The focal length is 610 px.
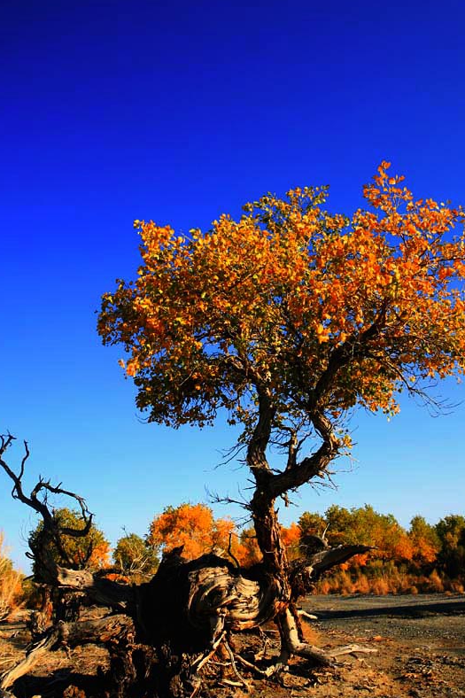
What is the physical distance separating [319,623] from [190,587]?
10.8 m

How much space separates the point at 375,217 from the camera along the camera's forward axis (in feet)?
40.3

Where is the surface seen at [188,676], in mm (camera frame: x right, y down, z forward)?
(-825, 6087, 11325)

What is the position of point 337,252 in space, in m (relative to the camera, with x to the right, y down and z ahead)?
(2.08, -1.90, 11.93)

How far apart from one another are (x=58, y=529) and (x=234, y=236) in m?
7.34

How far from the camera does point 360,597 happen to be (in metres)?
32.5

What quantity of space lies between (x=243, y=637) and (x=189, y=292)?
10201 mm

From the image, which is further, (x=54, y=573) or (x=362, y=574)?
(x=362, y=574)

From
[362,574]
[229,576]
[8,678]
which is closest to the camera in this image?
[8,678]

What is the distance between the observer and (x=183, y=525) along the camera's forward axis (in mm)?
48719

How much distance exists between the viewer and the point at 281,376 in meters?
13.1

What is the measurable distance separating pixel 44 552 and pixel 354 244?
8.95 meters

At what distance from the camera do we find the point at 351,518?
4988 centimetres

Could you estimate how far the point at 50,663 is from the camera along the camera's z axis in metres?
15.1

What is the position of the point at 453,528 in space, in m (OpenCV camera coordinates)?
(16.12, 13.04, 44.32)

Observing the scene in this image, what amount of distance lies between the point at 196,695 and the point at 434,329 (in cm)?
827

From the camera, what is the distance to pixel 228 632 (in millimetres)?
12350

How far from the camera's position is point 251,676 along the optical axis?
12583 mm

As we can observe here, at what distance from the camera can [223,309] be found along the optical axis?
12210 mm

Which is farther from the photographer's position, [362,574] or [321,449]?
[362,574]

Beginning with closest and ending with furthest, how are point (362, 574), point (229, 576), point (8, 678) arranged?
point (8, 678), point (229, 576), point (362, 574)

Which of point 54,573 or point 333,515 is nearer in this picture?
point 54,573

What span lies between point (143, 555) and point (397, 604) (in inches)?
575
